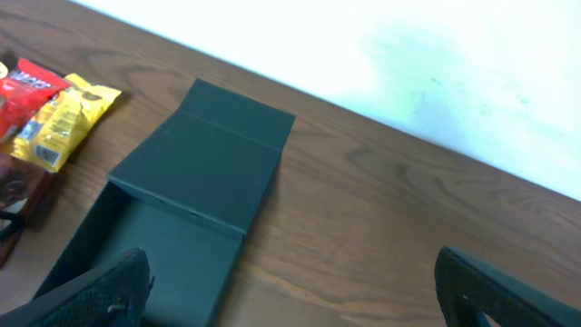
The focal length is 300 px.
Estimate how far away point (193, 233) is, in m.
0.453
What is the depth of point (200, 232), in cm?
45.5
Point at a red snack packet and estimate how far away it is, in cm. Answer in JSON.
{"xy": [31, 84], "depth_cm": 47.4}
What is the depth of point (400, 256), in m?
0.485
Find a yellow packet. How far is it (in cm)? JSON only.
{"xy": [55, 131], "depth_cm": 44.6}
